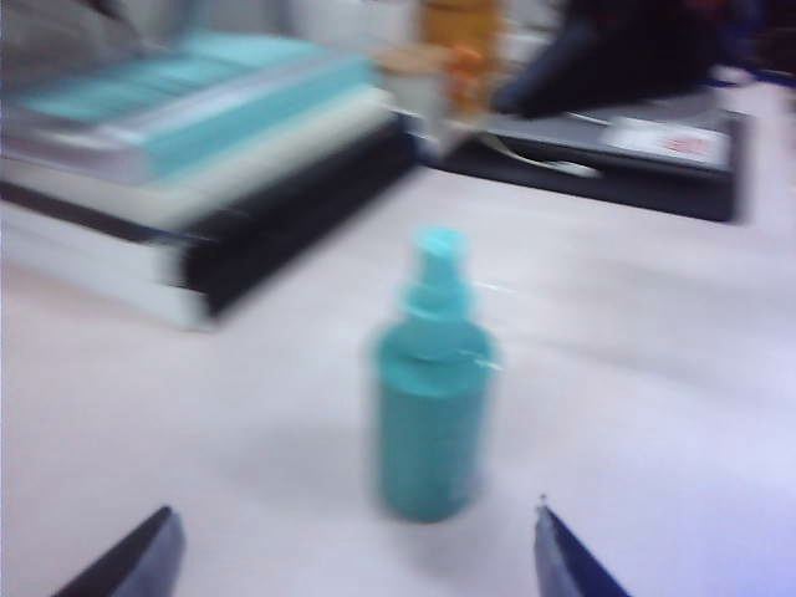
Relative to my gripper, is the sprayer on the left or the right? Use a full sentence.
Measured against the claw, the sprayer lies right.
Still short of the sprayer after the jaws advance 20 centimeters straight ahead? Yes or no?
No.
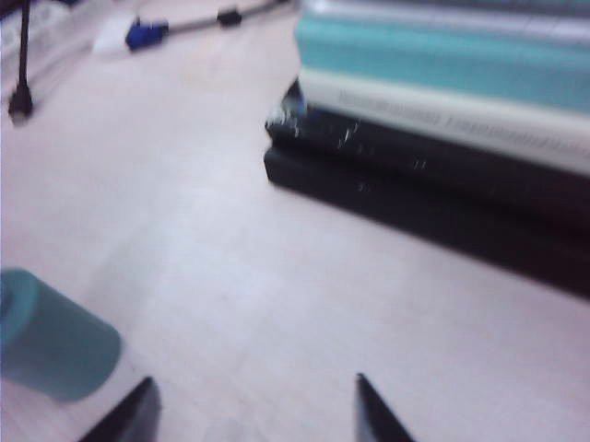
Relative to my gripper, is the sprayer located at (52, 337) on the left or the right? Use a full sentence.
Measured against the claw, the sprayer located at (52, 337) lies left.
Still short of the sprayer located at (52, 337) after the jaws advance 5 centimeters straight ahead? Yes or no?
Yes.
